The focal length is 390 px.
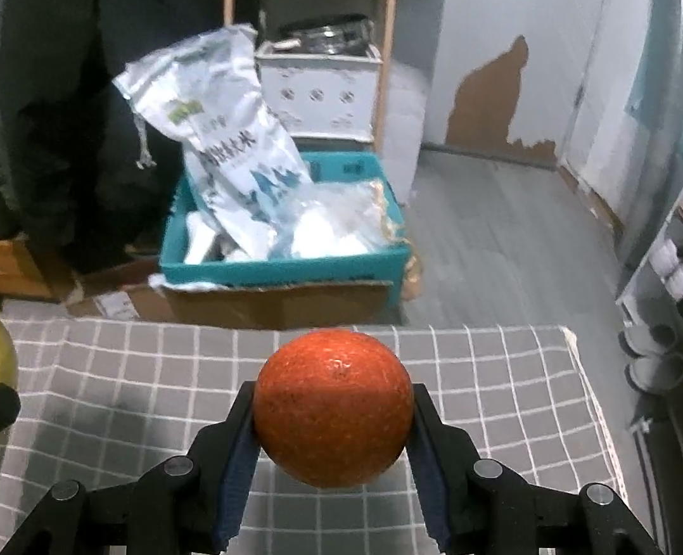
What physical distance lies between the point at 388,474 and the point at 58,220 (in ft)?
2.04

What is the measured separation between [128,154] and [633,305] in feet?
4.47

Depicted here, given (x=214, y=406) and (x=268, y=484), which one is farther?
(x=214, y=406)

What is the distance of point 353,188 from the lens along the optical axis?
20.14 inches

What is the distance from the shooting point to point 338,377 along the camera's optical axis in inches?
3.61

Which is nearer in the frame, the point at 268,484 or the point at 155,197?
the point at 268,484

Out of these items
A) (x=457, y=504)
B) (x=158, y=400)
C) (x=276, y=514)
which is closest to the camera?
(x=457, y=504)

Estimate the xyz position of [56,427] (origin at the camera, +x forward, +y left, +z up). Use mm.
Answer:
(284, 276, -142)

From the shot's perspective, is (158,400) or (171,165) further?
(171,165)

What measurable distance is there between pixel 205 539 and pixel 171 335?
13.60 inches

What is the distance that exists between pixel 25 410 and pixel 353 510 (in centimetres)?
34.5

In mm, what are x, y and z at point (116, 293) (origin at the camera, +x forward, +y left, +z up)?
(690, 448, -26)

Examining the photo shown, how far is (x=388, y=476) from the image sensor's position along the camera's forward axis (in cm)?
31.3

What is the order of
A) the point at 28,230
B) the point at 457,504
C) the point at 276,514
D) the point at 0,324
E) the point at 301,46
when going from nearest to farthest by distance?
the point at 457,504
the point at 0,324
the point at 276,514
the point at 28,230
the point at 301,46

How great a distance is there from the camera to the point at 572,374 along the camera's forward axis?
35.8 cm

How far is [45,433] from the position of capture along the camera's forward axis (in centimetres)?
27.5

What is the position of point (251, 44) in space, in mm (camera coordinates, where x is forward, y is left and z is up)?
(514, 136, 360)

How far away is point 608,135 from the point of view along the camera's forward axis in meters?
1.28

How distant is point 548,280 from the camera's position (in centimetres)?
106.7

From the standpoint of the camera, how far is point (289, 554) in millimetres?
258

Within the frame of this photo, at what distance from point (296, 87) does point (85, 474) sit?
25.88 inches

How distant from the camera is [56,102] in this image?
1.360ft

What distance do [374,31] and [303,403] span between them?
2.975ft
